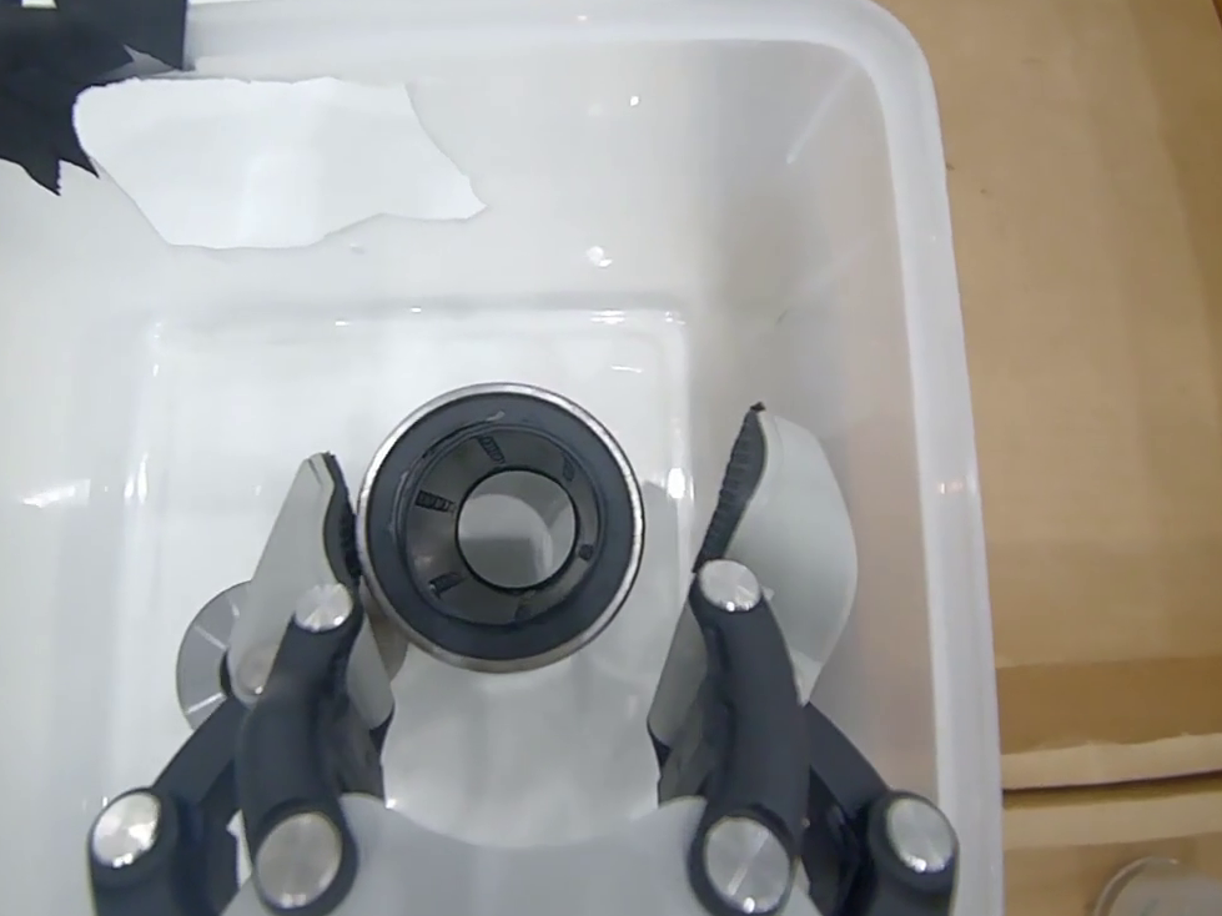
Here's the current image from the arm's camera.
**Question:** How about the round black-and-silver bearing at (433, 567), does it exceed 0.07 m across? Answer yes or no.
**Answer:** no

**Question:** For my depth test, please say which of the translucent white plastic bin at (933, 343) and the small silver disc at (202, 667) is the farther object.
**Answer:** small silver disc

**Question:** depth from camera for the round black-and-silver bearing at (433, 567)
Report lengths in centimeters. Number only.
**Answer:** 10.6

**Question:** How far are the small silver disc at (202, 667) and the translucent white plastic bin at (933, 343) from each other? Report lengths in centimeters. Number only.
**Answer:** 14.7

